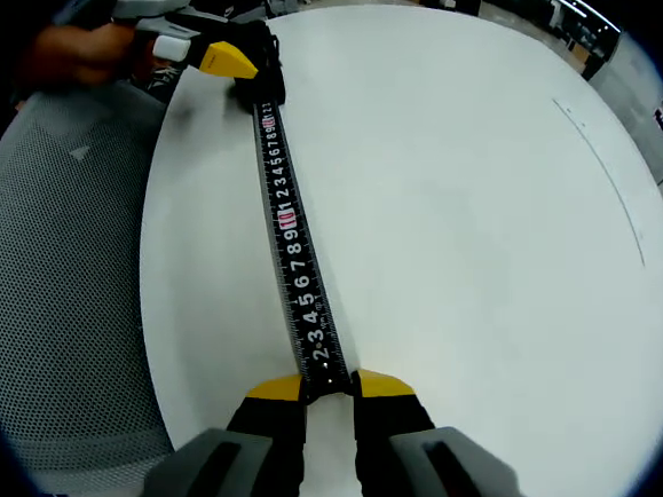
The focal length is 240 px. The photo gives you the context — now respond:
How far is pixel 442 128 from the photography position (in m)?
0.181

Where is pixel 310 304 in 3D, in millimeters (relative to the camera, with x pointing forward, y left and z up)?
(128, 11, -30)

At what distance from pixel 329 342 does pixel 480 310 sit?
0.318ft

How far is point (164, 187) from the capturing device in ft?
0.618

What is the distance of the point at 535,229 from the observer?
0.143 meters

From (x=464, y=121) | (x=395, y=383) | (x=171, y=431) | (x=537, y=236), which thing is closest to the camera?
(x=395, y=383)

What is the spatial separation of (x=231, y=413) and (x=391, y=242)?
0.153m

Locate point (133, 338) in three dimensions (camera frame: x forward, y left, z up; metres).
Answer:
(0.142, 0.167, -0.073)

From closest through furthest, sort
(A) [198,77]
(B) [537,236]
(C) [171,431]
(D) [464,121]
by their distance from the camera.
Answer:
(C) [171,431] < (B) [537,236] < (D) [464,121] < (A) [198,77]

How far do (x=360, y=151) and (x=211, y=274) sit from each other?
5.59 inches

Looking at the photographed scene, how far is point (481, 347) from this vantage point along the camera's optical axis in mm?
121

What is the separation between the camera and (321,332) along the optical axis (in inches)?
4.74

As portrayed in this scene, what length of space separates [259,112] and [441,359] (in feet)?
0.793

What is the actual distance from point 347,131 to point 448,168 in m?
0.087

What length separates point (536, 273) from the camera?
0.433ft

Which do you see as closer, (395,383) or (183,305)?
(395,383)

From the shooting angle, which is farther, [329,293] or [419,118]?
[419,118]

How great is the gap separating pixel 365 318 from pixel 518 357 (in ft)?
0.370

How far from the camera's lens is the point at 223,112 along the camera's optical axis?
0.708 feet

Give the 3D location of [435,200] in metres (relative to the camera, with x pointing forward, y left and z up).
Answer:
(0.157, -0.073, 0.034)

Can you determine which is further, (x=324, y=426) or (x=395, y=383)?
(x=324, y=426)

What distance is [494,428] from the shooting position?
0.099 m

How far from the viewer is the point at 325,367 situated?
0.112 metres
